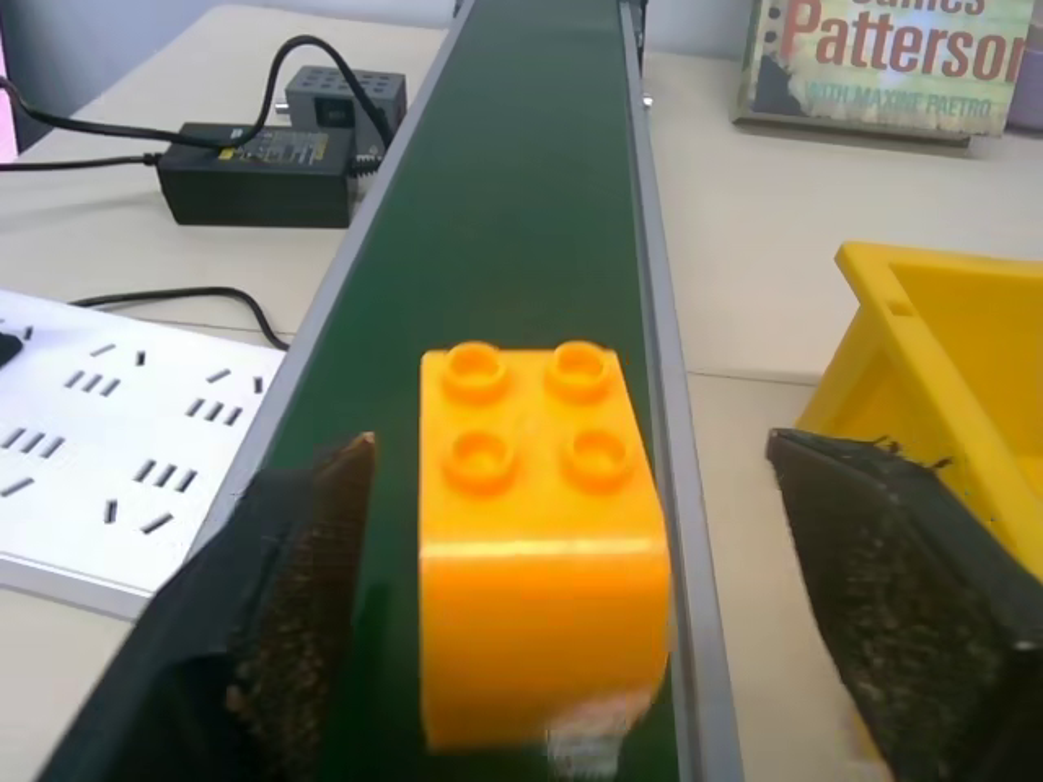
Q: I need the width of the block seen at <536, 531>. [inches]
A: 1.2 inches
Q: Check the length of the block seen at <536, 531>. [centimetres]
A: 5.8 centimetres
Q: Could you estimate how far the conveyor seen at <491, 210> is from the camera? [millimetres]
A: 207 millimetres
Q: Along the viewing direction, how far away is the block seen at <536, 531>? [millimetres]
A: 79 millimetres
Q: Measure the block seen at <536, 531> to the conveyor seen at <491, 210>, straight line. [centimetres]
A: 14.9 centimetres
